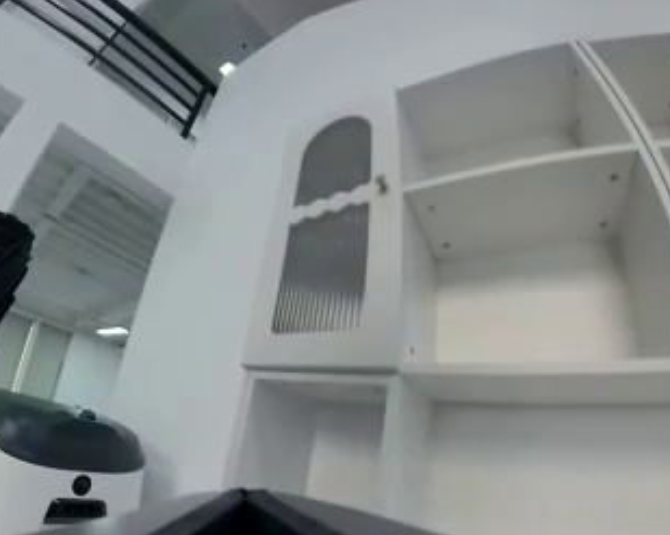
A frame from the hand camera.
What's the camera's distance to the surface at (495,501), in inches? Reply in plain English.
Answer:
The camera is separated from the surface at (495,501) by 18.9 inches.
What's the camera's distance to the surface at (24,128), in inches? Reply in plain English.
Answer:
The camera is separated from the surface at (24,128) by 42.7 inches.
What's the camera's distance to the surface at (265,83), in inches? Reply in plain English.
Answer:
The camera is separated from the surface at (265,83) by 74.0 inches.
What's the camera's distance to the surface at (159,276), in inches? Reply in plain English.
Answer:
The camera is separated from the surface at (159,276) by 58.1 inches.
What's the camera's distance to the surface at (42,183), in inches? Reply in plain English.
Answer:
The camera is separated from the surface at (42,183) by 75.0 inches.
